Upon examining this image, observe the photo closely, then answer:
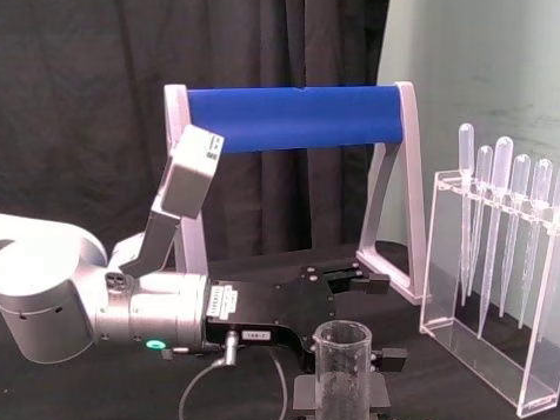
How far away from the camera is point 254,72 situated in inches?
41.26

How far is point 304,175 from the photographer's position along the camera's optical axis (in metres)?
1.02

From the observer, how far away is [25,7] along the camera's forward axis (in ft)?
3.35

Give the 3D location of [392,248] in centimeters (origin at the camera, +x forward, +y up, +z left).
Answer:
(75.7, -6.4, -18.6)

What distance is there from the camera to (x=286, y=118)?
522mm

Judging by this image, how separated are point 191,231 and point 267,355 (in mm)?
157

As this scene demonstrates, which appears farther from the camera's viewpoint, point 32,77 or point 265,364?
point 32,77

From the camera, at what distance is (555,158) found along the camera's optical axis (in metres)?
0.78

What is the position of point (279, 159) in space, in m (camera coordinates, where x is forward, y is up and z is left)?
(1.000, 0.108, 0.000)

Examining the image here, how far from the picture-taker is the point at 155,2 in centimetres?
106.0

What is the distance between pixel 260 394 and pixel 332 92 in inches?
13.33

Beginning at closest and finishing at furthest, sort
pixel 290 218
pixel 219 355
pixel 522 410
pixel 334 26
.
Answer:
pixel 522 410, pixel 219 355, pixel 334 26, pixel 290 218

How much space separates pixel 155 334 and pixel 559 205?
1.079ft

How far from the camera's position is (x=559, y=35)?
29.64 inches

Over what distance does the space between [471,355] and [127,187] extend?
2.973 ft

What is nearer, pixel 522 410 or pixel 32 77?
pixel 522 410

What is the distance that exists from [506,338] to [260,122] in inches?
14.40

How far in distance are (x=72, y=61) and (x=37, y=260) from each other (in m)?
0.86

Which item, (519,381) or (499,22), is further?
(499,22)

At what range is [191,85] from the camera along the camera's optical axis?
44.05 inches

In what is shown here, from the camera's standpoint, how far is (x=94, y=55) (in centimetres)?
106.3

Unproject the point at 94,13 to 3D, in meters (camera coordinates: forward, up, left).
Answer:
(1.042, 0.426, 0.400)

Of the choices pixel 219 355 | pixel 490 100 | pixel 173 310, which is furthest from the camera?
pixel 490 100
